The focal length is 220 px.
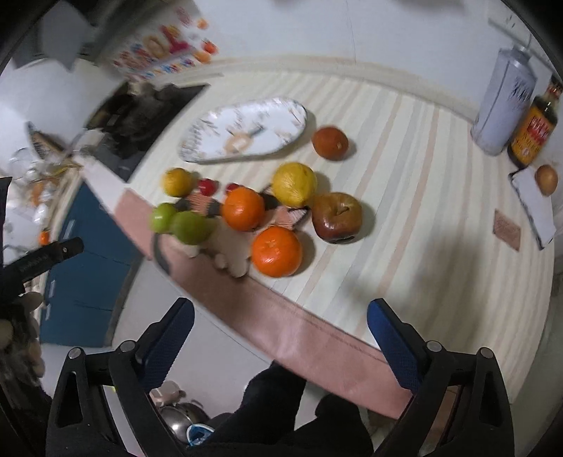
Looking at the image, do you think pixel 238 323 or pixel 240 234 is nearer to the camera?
pixel 238 323

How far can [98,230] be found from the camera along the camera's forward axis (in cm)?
100.5

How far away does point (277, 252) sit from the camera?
0.856 feet

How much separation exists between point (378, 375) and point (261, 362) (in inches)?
36.33

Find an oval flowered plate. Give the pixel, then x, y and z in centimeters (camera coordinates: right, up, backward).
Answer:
(246,130), at (-6.7, 22.1, -39.7)

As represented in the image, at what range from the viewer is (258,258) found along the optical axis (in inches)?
10.46

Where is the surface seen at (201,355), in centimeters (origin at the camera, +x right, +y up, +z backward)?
(-45.4, -67.7, -107.5)

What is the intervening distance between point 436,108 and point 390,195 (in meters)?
0.273

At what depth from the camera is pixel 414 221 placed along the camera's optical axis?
10.47 inches

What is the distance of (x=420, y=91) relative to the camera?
0.300 m

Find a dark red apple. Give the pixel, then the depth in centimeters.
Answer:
[337, 216], 24.3 centimeters

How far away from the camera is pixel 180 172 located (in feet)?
1.210

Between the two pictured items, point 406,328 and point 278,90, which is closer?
point 406,328

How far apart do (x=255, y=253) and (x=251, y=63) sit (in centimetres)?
55.5

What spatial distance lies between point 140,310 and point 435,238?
1700 mm

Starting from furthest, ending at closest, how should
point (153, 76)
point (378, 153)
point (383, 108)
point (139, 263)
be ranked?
point (139, 263) > point (153, 76) > point (383, 108) > point (378, 153)

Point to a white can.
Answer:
[500, 109]

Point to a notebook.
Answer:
(532, 207)

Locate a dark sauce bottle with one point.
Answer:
(532,130)

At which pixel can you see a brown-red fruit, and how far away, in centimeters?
(330, 143), 29.0 centimeters

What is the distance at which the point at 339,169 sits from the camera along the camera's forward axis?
322mm

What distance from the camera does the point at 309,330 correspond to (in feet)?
0.856

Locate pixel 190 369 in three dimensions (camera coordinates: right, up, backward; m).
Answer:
(-0.543, -0.788, -1.063)
